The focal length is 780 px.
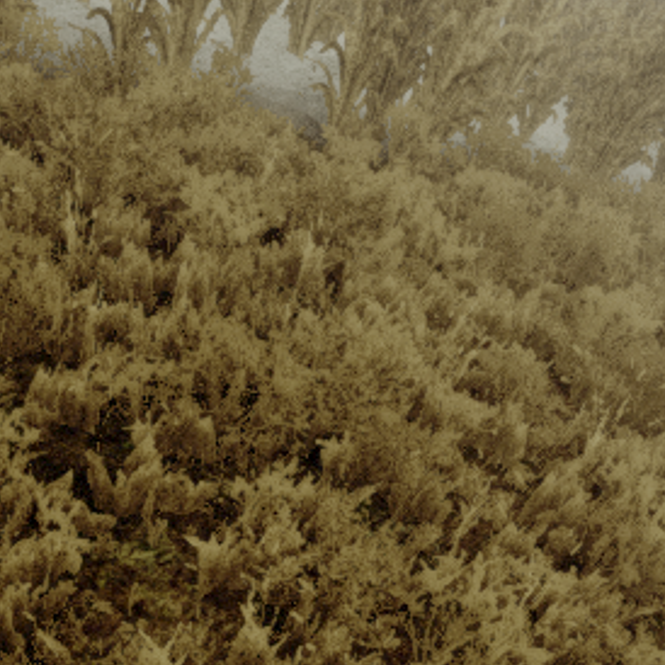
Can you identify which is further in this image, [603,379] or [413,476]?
[603,379]

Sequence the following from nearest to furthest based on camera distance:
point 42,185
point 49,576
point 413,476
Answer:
1. point 49,576
2. point 413,476
3. point 42,185

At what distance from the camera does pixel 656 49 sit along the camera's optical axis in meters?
7.86

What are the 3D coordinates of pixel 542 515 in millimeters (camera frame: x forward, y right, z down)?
(3918, 1108, 971)

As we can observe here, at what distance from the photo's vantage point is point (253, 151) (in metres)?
6.08

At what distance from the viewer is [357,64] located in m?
6.94

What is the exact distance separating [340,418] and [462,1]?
4.85m

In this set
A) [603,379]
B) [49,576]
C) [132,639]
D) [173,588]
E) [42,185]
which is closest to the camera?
[132,639]

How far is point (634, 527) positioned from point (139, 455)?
7.71ft

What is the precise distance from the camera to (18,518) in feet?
9.90

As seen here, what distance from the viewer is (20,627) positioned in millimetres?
2882

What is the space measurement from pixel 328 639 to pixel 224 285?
7.70 ft

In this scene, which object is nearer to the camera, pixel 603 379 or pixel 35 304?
pixel 35 304

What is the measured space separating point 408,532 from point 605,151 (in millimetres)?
5965

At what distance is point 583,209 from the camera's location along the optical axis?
21.7ft

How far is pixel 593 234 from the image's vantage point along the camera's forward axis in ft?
20.0

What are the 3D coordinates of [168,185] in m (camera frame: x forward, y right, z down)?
(5.31, -1.04, -0.93)

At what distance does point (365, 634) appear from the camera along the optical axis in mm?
3092

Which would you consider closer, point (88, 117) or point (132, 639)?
point (132, 639)

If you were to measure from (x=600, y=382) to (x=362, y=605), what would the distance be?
279cm

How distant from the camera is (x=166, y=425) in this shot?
3.67 m

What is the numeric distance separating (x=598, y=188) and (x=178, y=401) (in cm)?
518

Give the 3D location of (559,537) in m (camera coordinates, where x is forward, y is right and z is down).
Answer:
(3.81, 1.17, 1.06)
